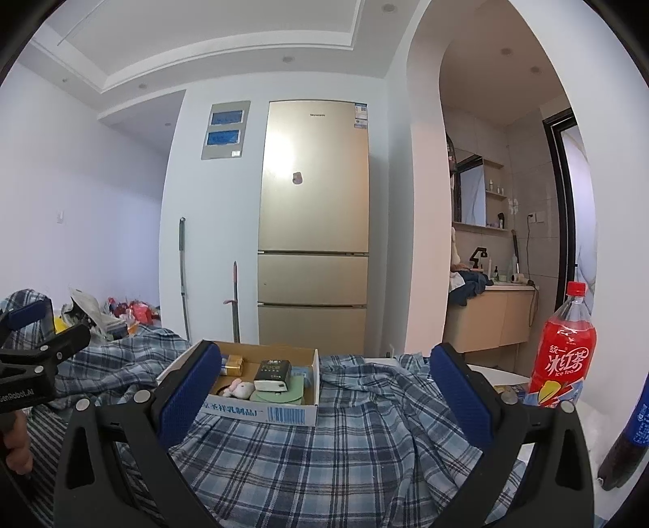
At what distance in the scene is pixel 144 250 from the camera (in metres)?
2.755

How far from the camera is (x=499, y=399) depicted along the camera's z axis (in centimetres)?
6.1

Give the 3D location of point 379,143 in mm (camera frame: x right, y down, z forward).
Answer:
(411, -933, 1624)

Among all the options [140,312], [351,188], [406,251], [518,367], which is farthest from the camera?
[140,312]

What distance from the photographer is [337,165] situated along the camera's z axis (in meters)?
1.112

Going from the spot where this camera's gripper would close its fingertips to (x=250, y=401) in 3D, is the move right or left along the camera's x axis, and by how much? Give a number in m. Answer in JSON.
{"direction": "left", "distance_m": 0.094}

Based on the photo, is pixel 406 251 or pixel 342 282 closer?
pixel 342 282

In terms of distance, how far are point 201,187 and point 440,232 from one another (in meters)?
1.593

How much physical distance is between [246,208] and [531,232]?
2.160m

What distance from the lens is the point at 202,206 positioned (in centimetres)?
158.7

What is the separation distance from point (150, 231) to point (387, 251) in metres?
3.111

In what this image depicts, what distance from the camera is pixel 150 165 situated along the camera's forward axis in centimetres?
265.3

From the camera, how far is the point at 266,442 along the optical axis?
24.7cm

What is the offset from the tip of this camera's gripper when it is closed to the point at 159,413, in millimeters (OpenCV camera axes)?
(-53, 9, -73)

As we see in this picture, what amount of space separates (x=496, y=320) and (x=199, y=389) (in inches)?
65.03

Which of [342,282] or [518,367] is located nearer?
[342,282]

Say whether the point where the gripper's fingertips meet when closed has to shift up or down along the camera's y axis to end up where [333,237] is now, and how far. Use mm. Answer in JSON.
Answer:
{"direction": "up", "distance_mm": 190}

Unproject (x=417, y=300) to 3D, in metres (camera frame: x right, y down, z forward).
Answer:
(0.499, 0.155, 1.248)

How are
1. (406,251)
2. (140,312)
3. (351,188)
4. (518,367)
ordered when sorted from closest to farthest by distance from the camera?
(351,188)
(406,251)
(518,367)
(140,312)

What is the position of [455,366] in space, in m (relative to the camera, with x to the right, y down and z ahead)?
(0.053, 0.038, 0.085)

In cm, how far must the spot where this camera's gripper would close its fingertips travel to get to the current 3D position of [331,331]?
106.2

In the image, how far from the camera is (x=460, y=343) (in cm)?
127.5

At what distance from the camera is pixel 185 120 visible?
1522 mm

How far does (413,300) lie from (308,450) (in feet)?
3.693

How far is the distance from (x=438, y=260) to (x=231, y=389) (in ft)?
3.957

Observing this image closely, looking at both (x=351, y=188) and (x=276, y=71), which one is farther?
(x=276, y=71)

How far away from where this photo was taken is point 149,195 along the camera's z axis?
275.0 cm
